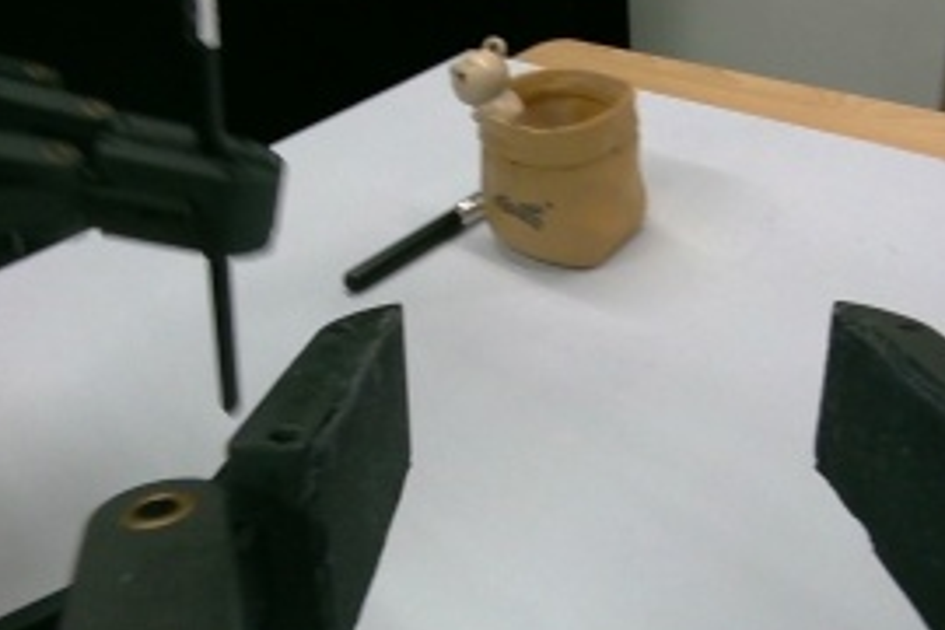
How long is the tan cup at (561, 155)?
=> I'd put the tan cup at (561, 155) at 10.3 cm.
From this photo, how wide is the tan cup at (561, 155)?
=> The tan cup at (561, 155): about 7.3 cm.
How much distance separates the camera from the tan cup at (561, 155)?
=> Depth: 34.0 cm.
